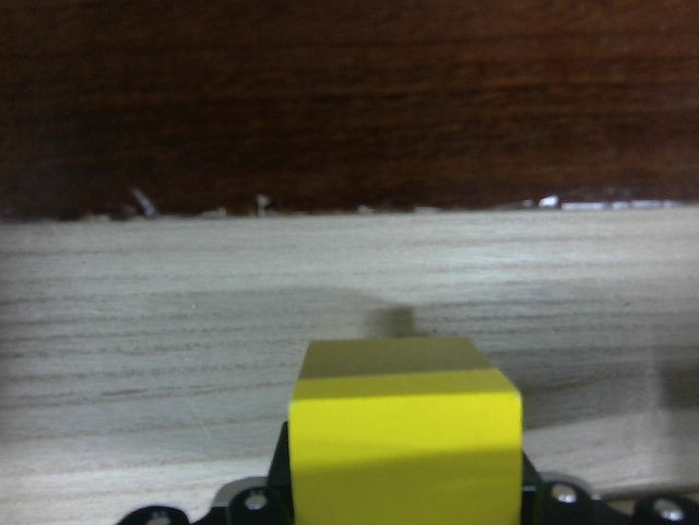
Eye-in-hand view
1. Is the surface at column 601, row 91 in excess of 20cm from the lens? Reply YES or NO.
NO
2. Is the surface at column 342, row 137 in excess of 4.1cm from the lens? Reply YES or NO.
YES
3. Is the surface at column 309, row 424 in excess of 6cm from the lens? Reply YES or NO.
YES
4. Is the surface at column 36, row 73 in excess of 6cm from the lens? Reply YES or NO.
YES
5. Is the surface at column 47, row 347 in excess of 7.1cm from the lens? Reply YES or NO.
YES
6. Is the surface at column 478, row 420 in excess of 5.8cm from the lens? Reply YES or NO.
YES
